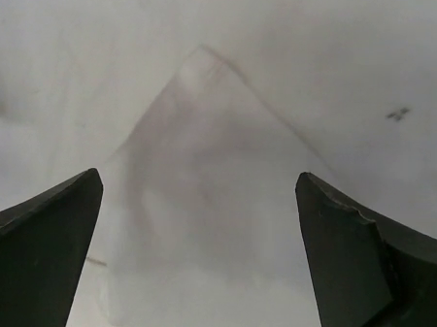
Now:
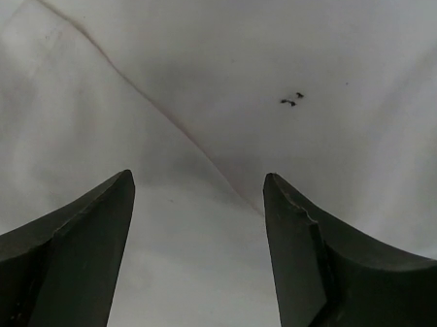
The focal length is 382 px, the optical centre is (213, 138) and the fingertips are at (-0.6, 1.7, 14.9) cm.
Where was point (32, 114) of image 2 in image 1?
[192, 127]
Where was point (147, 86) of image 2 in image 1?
[279, 107]
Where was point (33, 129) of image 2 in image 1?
[191, 139]
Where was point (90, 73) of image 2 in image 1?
[236, 98]
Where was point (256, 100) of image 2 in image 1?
[367, 116]
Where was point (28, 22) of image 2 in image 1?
[196, 63]
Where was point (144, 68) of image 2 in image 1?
[278, 93]
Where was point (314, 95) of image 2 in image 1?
[416, 110]
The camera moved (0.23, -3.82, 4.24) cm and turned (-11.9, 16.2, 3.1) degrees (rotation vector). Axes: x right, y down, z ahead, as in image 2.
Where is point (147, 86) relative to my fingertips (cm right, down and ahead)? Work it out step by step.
Same point in image 1: (279, 107)
Lens distortion: small
With the camera's turn undone = (279, 107) rotated by (11.9, -16.2, -3.1) degrees = (166, 24)
Disparity in y = 24 - 86 = -62 px
Pixels from centre = 24 - 138 = -114 px
Depth = (focal length × move down - pixels from centre × move ahead) / disparity = (382 × (-3.82) - (-114) × 4.24) / (-62) = (-1459.24 - (-483.36)) / (-62) = -975.88 / (-62) = 15.7 cm
Right of the camera = (x - centre x) × depth / focal length = (147 - 213) × 15.7 / 382 = -2.7 cm
Down from the camera = (y - centre y) × depth / focal length = (86 - 138) × 15.7 / 382 = -2.1 cm
Offset = (right, down, depth) - fingertips = (-2.7, -2.1, 15.7) - (-0.6, 1.7, 14.9) = (-2.1, -3.8, 0.8) cm
Between the fingers? no
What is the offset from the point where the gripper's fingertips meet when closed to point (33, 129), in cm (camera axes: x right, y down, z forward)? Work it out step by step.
Same point in image 1: (191, 139)
Lens distortion: small
With the camera's turn undone = (191, 139) rotated by (11.9, -16.2, -3.1) degrees = (73, 60)
Disparity in y = 60 - 129 = -69 px
Pixels from centre = 60 - 138 = -78 px
Depth = (focal length × move down - pixels from centre × move ahead) / disparity = (382 × (-3.82) - (-78) × 4.24) / (-69) = (-1459.24 - (-330.72)) / (-69) = -1128.52 / (-69) = 16.4 cm
Right of the camera = (x - centre x) × depth / focal length = (33 - 213) × 16.4 / 382 = -7.7 cm
Down from the camera = (y - centre y) × depth / focal length = (129 - 138) × 16.4 / 382 = -0.4 cm
Offset = (right, down, depth) - fingertips = (-7.7, -0.4, 16.4) - (-0.6, 1.7, 14.9) = (-7.1, -2.1, 1.5) cm
Between the fingers? no
